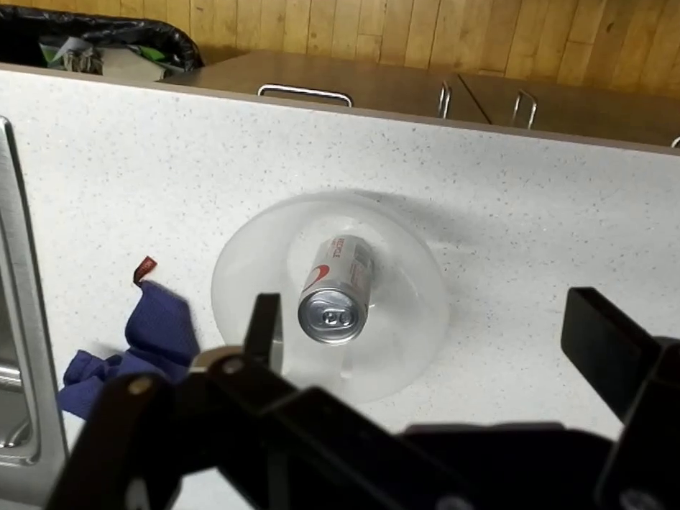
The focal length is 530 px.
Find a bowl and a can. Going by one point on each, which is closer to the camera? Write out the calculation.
Bowl: at (407, 344), depth ≈ 48.0 cm
Can: at (333, 298), depth ≈ 41.6 cm
Comparison: 41.6 < 48.0
Closer: can
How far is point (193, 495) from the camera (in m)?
0.680
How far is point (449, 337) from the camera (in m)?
0.523
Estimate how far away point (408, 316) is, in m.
0.493
